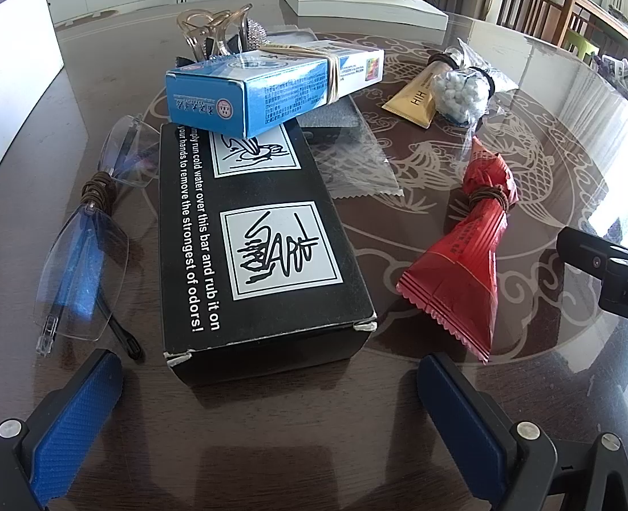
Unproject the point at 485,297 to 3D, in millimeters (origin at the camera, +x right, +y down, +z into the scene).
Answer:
(62, 15, 115)

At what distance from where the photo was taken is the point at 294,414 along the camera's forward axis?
107 mm

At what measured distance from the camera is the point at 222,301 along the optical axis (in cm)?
9.0

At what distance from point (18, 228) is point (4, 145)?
3.70 inches

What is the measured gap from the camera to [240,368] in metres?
0.096

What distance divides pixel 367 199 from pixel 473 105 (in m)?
0.112

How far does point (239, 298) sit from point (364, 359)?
0.055m

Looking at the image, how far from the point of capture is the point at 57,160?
0.549ft

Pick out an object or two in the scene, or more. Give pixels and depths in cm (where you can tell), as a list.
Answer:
- clear wrapper (357,167)
- long black box (260,246): 10.0 cm
- gold sachet (414,104): 22.1 cm
- blue carton (271,92): 11.7 cm

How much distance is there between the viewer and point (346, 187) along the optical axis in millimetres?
170

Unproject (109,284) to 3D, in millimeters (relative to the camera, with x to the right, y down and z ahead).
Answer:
(-83, 12, 126)

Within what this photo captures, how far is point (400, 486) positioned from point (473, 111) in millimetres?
215

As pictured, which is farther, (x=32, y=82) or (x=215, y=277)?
(x=32, y=82)

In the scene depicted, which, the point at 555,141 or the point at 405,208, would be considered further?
the point at 555,141

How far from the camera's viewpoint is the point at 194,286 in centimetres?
9.1

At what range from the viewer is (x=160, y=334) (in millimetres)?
117

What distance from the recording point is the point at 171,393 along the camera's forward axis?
0.105m
